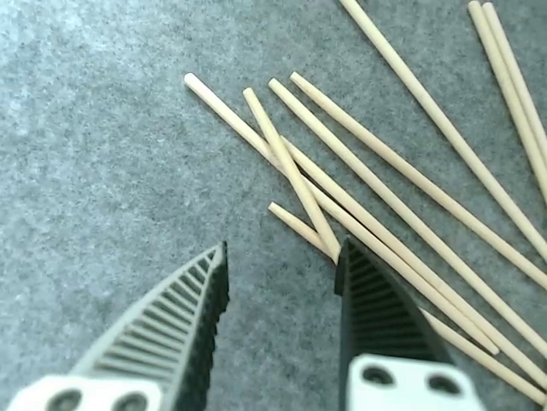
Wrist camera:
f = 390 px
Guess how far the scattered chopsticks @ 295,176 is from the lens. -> about 6.5 inches
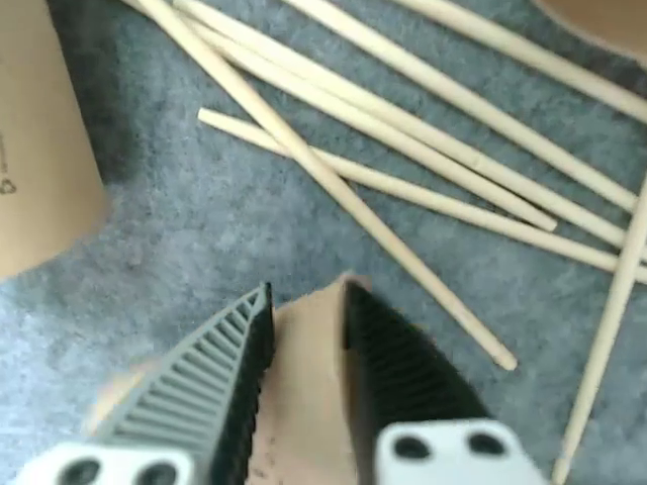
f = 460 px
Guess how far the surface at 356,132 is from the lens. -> about 5.6 inches
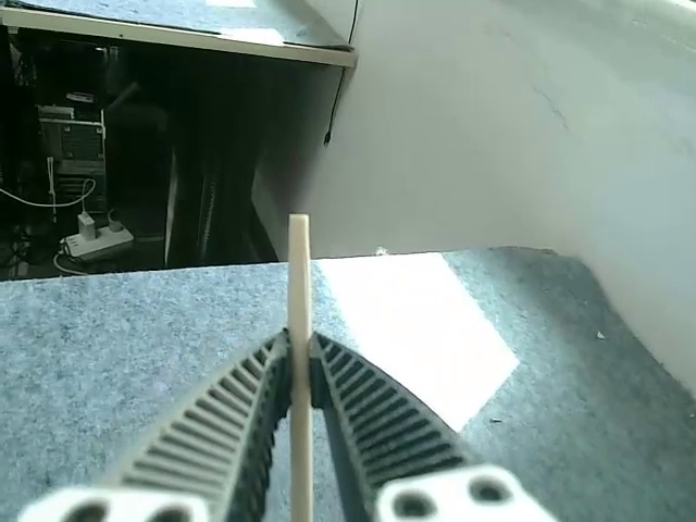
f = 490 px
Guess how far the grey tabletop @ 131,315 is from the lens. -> about 13.5 inches
